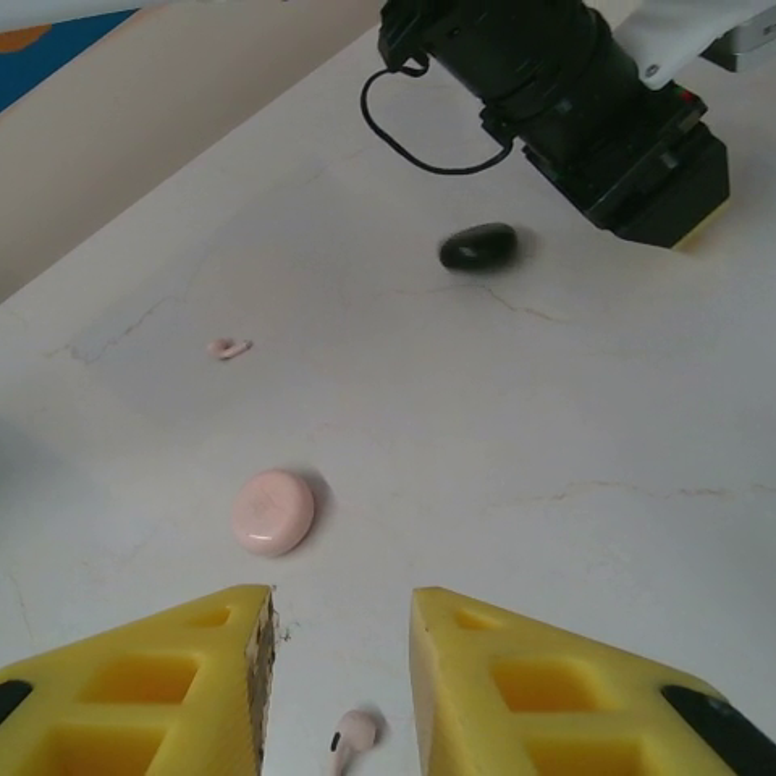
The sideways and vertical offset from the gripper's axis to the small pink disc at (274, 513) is 3 centimeters left and 14 centimeters down.
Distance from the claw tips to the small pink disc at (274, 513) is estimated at 25 centimeters.
